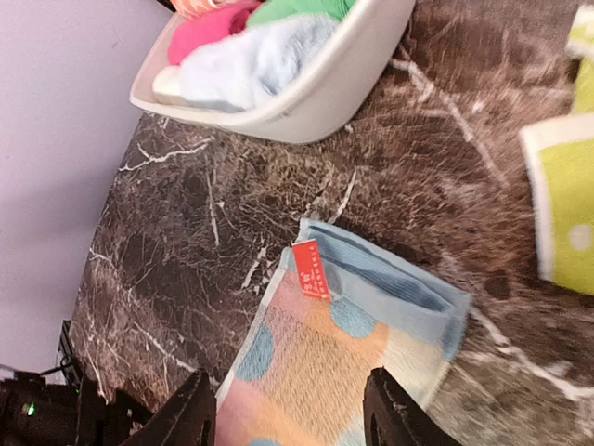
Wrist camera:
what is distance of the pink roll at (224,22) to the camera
approx. 286 mm
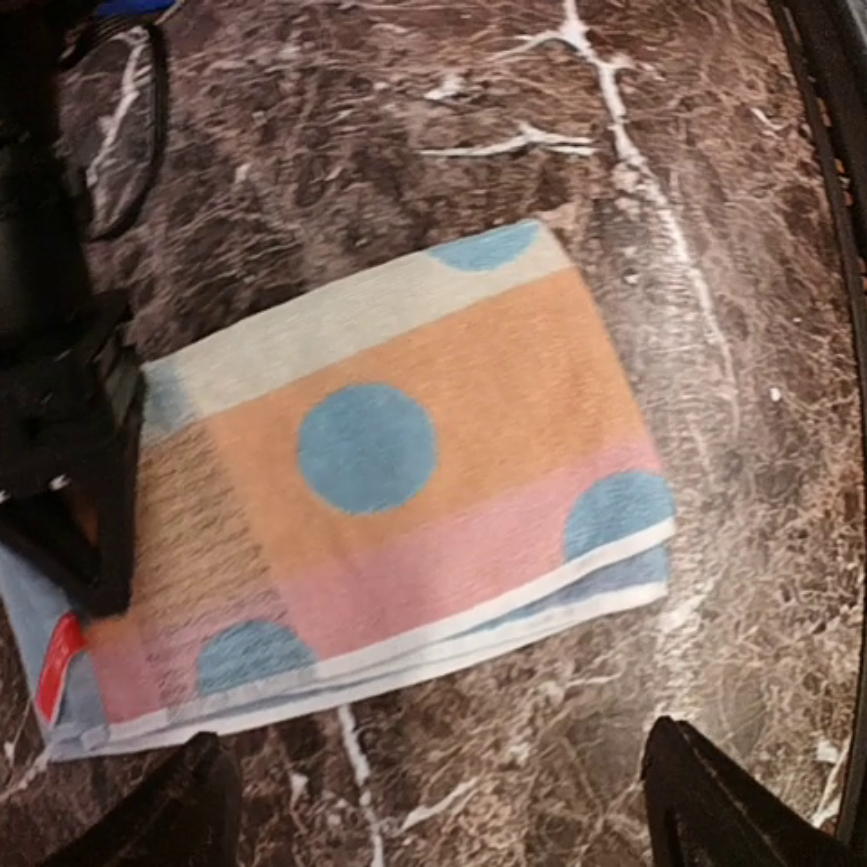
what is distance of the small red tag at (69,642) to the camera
approx. 193 mm
